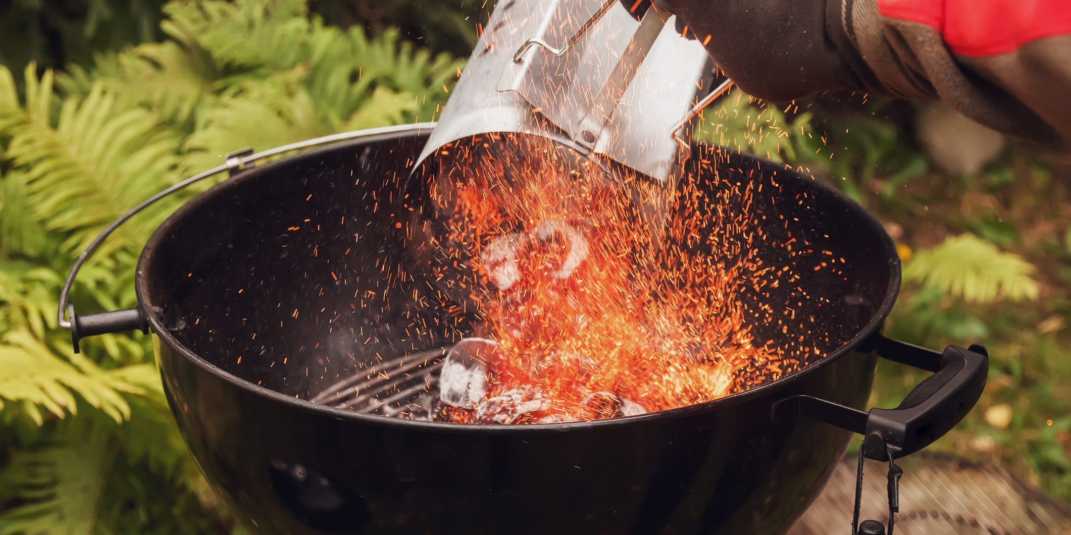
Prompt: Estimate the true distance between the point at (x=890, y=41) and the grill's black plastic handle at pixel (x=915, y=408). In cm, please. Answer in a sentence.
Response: Between the point at (x=890, y=41) and the grill's black plastic handle at pixel (x=915, y=408), the distance is 23.9 cm.

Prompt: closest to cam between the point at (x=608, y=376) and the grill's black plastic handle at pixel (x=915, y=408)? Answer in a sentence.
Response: Between the grill's black plastic handle at pixel (x=915, y=408) and the point at (x=608, y=376), the nearer to the camera turns out to be the grill's black plastic handle at pixel (x=915, y=408).

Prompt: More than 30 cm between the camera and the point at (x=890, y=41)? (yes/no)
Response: Yes

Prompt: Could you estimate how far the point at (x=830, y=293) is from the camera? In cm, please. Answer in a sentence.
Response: The point at (x=830, y=293) has a depth from the camera of 102.7 cm.

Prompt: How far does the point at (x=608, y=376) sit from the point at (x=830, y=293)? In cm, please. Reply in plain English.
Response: Straight-line distance, the point at (x=830, y=293) to the point at (x=608, y=376): 23.1 cm.

